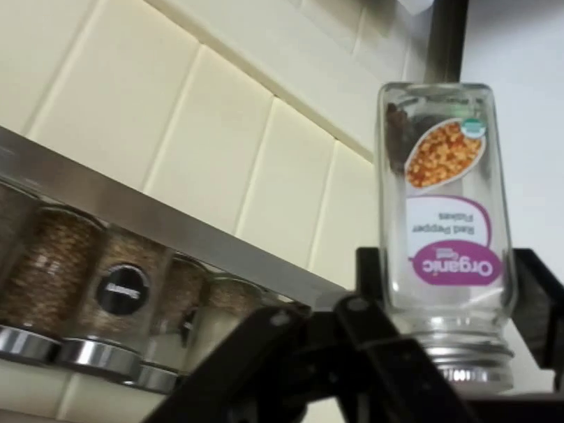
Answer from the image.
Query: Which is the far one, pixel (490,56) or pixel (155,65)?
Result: Pixel (490,56).
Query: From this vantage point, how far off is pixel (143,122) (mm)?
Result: 413 millimeters.
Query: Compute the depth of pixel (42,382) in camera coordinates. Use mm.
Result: 335 millimeters.
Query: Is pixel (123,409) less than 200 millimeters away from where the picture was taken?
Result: Nope.
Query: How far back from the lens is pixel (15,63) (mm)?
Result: 370 millimeters.
